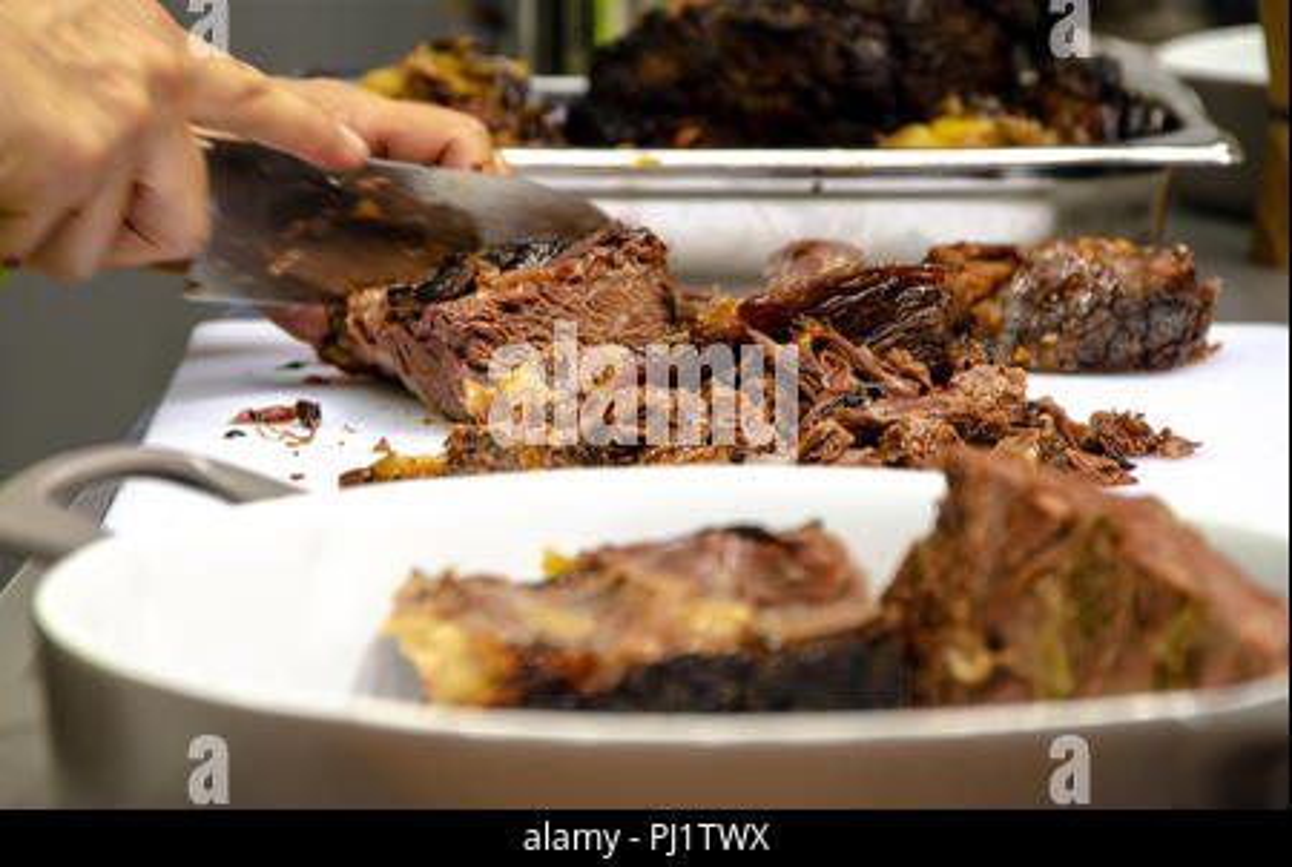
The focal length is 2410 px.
Q: Quick check: the knife wider than 10 cm? Write 1 for yes and 0 for no.
A: 0
Q: Depth to the metal serving tray, please.
A: about 118.0 cm
Q: Can you tell how far the meat slice @ column 656, row 630 is from the camera?
A: about 61.2 cm
